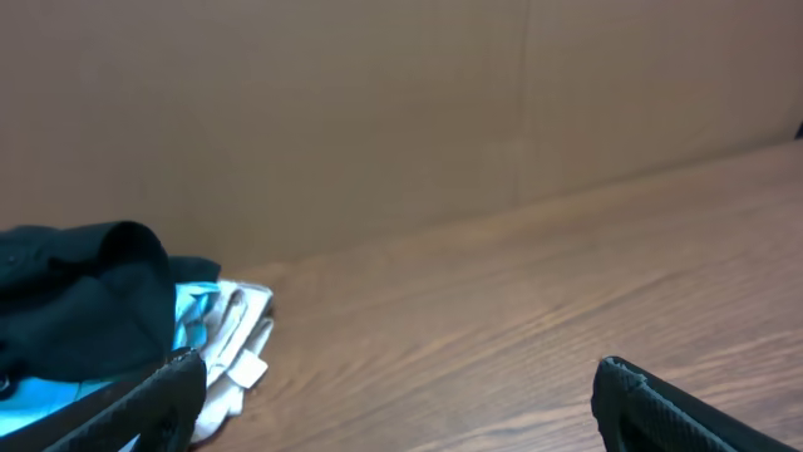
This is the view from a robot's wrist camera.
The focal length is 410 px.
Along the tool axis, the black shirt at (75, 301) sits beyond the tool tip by 18.3 cm.
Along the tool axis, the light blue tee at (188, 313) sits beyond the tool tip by 23.6 cm.
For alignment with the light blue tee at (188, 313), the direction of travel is left.
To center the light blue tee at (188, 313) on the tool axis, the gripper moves 20.1 cm left and 16.9 cm down.
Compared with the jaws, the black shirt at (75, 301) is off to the left.
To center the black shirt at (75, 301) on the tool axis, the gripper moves 25.3 cm left and 11.7 cm down.
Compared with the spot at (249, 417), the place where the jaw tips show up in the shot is higher.
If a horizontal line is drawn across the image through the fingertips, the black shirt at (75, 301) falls above it.
